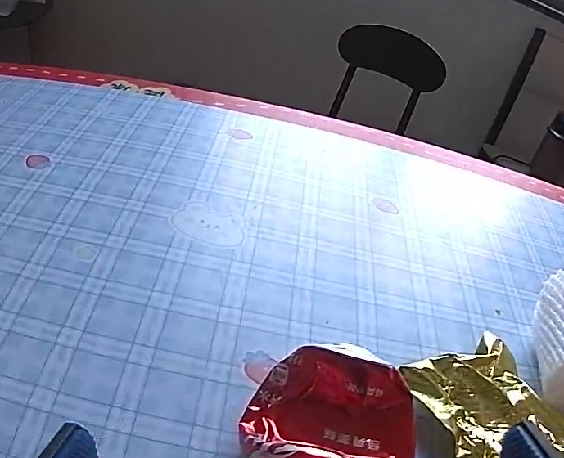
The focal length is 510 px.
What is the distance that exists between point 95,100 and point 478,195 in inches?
18.69

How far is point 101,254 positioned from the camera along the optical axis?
1.221 ft

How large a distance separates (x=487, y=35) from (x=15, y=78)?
4.139 feet

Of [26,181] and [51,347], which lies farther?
[26,181]

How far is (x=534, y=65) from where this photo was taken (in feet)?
4.54

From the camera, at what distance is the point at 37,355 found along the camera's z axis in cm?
29.0

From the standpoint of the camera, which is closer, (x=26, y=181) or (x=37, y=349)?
(x=37, y=349)

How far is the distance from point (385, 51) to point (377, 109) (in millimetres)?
446

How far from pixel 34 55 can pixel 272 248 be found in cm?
119.8

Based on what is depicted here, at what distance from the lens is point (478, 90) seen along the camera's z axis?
56.96 inches

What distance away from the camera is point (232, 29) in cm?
128.6

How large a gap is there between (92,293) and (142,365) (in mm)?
72

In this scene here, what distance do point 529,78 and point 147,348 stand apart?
4.938 ft

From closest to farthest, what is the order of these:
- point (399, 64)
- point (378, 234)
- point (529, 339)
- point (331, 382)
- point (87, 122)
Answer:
point (331, 382) < point (529, 339) < point (378, 234) < point (87, 122) < point (399, 64)

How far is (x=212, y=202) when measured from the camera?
0.45 metres

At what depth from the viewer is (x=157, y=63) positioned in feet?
4.36

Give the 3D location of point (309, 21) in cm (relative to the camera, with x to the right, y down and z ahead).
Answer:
(7.1, -56.6, 128.8)

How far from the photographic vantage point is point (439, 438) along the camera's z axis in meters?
0.30

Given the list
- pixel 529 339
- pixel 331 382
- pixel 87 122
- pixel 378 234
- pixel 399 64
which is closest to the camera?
pixel 331 382

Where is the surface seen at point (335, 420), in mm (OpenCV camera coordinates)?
(30, 108, 269)

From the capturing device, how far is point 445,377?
0.33 m

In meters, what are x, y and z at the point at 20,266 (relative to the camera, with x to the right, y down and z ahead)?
(-0.197, 0.023, 0.344)

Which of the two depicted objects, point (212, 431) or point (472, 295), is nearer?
point (212, 431)
